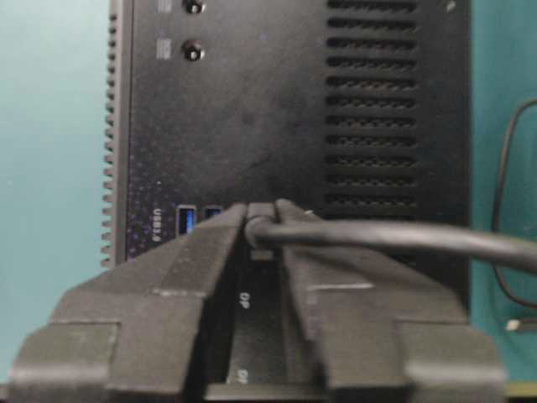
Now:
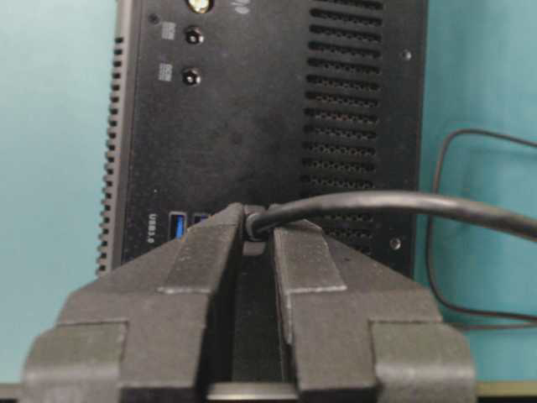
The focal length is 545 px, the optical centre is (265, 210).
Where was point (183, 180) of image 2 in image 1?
[190, 169]
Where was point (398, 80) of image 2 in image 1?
[440, 35]
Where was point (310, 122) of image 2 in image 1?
[334, 94]
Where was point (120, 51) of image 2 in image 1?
[114, 29]
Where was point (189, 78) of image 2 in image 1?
[191, 54]
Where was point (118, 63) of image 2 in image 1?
[113, 43]
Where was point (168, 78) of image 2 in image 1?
[167, 55]
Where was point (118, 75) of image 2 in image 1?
[113, 56]
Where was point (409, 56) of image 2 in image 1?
[452, 5]
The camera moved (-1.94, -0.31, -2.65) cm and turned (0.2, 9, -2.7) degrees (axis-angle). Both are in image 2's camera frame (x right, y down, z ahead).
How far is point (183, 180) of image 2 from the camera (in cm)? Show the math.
Same point in image 1: (190, 169)
Lens distortion: small
With the camera's turn undone = (190, 169) rotated by (-0.2, -9, 2.7) degrees = (102, 164)
Shift in x = 102 − 183 = -81 px
Pixels from centre = 102 − 265 = -163 px
Depth = (focal length × move right − pixels from centre × move ahead) ÷ shift = (545 × (-1.94) − (-163) × (-2.65)) ÷ (-81) = (-1057.3 − 431.95) ÷ (-81) = -1489.25 ÷ (-81) = 18.4 cm
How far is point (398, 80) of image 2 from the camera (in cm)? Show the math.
Same point in image 1: (440, 35)
Lens distortion: small
With the camera's turn undone = (440, 35) rotated by (-0.2, -9, 2.7) degrees = (357, 50)
Shift in x = 357 − 398 = -41 px
Pixels from centre = 357 − 265 = 92 px
Depth = (focal length × move right − pixels from centre × move ahead) ÷ shift = (545 × (-1.94) − 92 × (-2.65)) ÷ (-41) = (-1057.3 − (-243.8)) ÷ (-41) = -813.5 ÷ (-41) = 19.8 cm
